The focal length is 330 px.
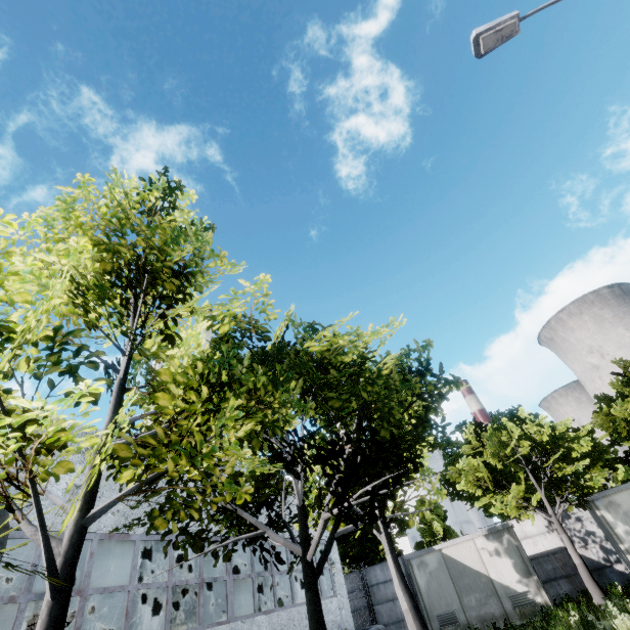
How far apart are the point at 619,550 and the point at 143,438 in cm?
2042

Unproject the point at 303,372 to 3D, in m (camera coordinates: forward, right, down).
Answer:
(6.17, -0.23, 1.10)

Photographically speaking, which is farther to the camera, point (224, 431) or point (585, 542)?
point (585, 542)

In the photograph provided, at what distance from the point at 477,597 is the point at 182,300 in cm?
1906

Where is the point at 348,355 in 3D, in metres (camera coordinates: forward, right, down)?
(6.96, 0.70, 0.88)

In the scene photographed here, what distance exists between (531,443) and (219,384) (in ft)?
52.6

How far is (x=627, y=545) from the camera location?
1346 centimetres

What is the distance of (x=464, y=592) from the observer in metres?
15.2

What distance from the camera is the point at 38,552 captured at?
7.80 m

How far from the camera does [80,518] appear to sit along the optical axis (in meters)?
3.55

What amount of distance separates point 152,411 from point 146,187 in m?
4.32

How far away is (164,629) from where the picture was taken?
368 inches

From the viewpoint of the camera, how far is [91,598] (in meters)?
12.9

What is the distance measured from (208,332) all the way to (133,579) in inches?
1216

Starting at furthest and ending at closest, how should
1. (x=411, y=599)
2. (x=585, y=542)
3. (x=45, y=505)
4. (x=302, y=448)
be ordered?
(x=585, y=542)
(x=411, y=599)
(x=45, y=505)
(x=302, y=448)

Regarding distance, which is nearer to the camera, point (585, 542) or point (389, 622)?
point (585, 542)

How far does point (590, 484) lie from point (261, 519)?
1471cm

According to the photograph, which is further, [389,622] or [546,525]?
[389,622]

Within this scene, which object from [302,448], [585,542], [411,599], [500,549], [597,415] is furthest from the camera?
[597,415]

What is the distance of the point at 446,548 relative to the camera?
53.6 ft

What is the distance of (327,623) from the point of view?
49.9 feet

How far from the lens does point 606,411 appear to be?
20.3 m

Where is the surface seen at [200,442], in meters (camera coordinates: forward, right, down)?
(3.52, -1.22, 1.37)
